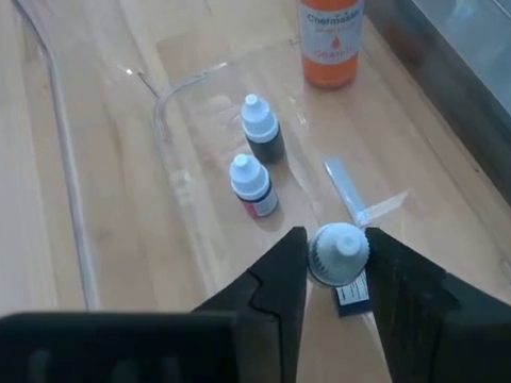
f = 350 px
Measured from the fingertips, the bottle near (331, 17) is 11.2 cm away.
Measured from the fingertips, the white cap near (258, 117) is 8.3 cm away.
